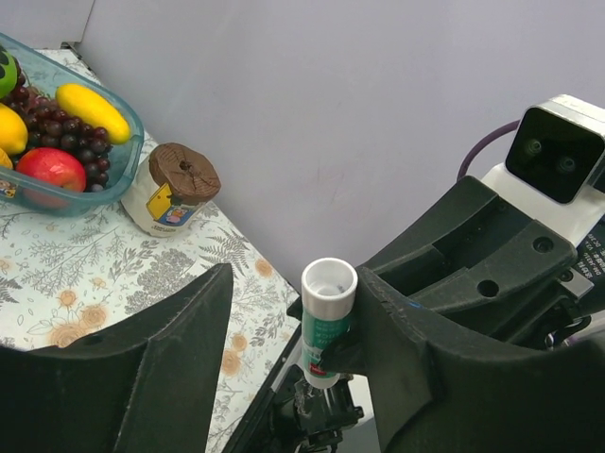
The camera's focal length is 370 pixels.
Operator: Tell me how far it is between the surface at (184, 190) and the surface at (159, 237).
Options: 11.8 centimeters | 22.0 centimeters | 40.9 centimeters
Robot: 11.8 centimeters
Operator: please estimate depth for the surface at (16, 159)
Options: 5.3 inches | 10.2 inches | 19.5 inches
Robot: 19.5 inches
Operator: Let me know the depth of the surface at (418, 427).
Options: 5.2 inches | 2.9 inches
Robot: 2.9 inches
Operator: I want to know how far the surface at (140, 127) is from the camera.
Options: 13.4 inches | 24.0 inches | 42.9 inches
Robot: 24.0 inches
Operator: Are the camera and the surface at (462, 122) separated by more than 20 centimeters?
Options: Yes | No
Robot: Yes
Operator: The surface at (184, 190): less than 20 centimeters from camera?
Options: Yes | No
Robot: No
